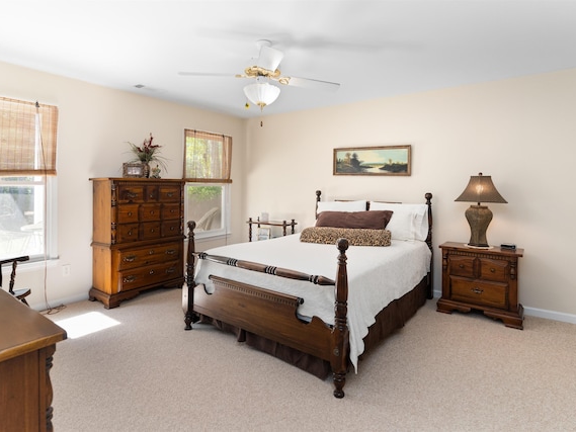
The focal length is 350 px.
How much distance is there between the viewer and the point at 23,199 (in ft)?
11.7

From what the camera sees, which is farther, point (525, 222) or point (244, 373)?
point (525, 222)

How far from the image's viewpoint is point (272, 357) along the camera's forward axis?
8.80 feet

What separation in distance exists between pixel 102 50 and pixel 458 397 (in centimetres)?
376

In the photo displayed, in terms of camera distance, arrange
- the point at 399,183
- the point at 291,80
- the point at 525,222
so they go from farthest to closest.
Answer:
1. the point at 399,183
2. the point at 525,222
3. the point at 291,80

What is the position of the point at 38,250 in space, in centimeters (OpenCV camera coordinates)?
(-258, 36, 368)

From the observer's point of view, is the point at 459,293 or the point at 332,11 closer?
the point at 332,11

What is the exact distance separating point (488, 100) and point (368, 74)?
1356 mm

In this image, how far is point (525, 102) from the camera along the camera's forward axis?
137 inches

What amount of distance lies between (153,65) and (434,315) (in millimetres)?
3735

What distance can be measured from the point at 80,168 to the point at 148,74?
1.30 meters

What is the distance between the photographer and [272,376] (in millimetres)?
2420

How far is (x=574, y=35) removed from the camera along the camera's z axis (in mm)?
2574

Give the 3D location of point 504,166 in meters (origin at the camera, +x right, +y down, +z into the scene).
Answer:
(2.29, -0.52, 3.60)

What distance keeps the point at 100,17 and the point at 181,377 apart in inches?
100

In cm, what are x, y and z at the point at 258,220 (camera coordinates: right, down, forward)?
(-45, 6, 539)

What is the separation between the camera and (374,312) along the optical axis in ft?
8.35

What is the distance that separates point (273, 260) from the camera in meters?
2.80

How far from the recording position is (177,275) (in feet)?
14.5

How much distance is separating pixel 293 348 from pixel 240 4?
2.36m

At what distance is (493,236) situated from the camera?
3707 millimetres

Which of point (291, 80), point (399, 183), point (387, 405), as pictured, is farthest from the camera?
point (399, 183)

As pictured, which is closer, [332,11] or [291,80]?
[332,11]
